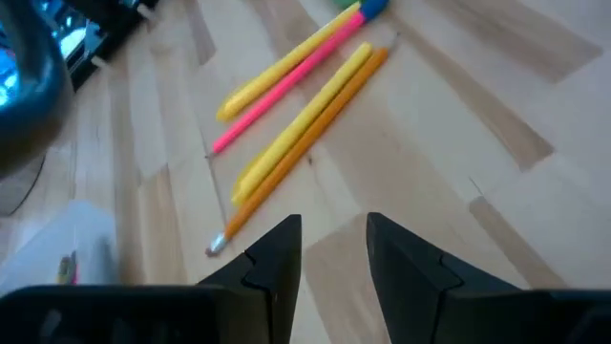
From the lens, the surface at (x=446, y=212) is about 14.5 cm away.
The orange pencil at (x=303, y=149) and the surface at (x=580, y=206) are 13.9 cm apart.
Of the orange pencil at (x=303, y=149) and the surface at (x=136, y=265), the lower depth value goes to the orange pencil at (x=303, y=149).
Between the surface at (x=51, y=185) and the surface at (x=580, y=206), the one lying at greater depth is the surface at (x=51, y=185).
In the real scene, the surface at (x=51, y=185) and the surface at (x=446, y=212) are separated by 48.5 cm, point to point.
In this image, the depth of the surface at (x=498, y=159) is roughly 14.1 cm.
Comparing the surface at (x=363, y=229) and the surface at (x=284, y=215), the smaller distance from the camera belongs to the surface at (x=363, y=229).
